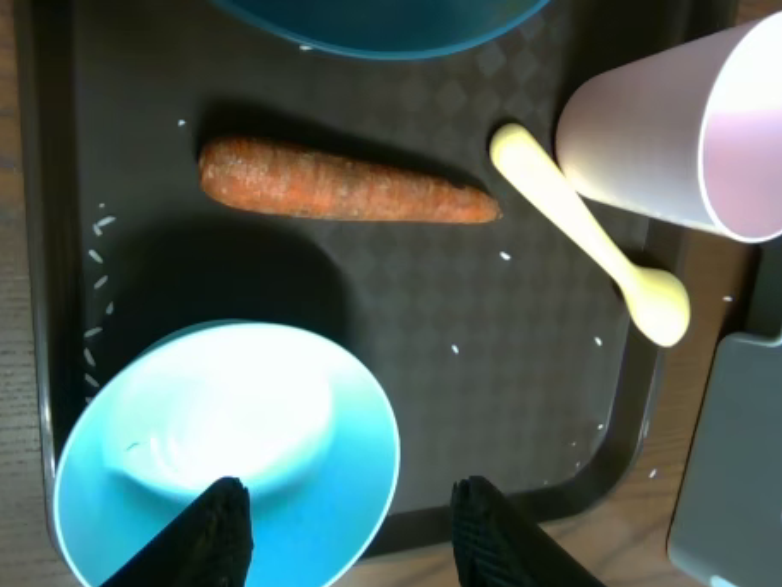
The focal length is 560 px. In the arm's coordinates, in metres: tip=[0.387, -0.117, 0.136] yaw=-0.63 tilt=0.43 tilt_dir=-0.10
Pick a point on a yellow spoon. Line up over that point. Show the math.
Yellow spoon: pixel (599, 231)
Going straight down, the gripper lands at: (213, 314)
Error right in the image ≈ 0.183 m
Error up in the image ≈ 0.028 m
Image right, in the arm's axes = (cos(yaw), sin(yaw)) = (cos(-0.63), sin(-0.63)) = (0.808, -0.589)
Image up, in the arm's axes = (-sin(yaw), cos(yaw)) = (0.589, 0.808)
Move = error right · image right + error up · image up = 0.183 · (0.808, -0.589) + 0.028 · (0.589, 0.808) = (0.164, -0.085) m
New position = tip + move = (0.387, -0.117) + (0.164, -0.085) = (0.551, -0.202) m
Distance to move = √(0.164² + (-0.085)²) = 0.185 m
Lined up already (within 0.02 m)? 0.185 ≥ 0.02, so no
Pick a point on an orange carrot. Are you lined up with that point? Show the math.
Orange carrot: pixel (343, 183)
Going straight down, the gripper lands at: (213, 314)
Error right in the image ≈ 0.044 m
Error up in the image ≈ 0.051 m
Image right, in the arm's axes = (cos(yaw), sin(yaw)) = (cos(-0.63), sin(-0.63)) = (0.808, -0.589)
Image up, in the arm's axes = (-sin(yaw), cos(yaw)) = (0.589, 0.808)
Move = error right · image right + error up · image up = 0.044 · (0.808, -0.589) + 0.051 · (0.589, 0.808) = (0.066, 0.015) m
New position = tip + move = (0.387, -0.117) + (0.066, 0.015) = (0.453, -0.102) m
Distance to move = √(0.066² + 0.015²) = 0.068 m
Lined up (within 0.02 m)? 0.068 ≥ 0.02, so no
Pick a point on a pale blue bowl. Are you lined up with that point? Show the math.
Pale blue bowl: pixel (231, 452)
Going straight down, the gripper lands at: (213, 314)
Error right in the image ≈ 0.004 m
Error up in the image ≈ -0.061 m
Image right, in the arm's axes = (cos(yaw), sin(yaw)) = (cos(-0.63), sin(-0.63)) = (0.808, -0.589)
Image up, in the arm's axes = (-sin(yaw), cos(yaw)) = (0.589, 0.808)
Move = error right · image right + error up · image up = 0.004 · (0.808, -0.589) + (-0.061) · (0.589, 0.808) = (-0.033, -0.052) m
New position = tip + move = (0.387, -0.117) + (-0.033, -0.052) = (0.354, -0.169) m
Distance to move = √((-0.033)² + (-0.052)²) = 0.062 m
Lined up (within 0.02 m)? 0.062 ≥ 0.02, so no
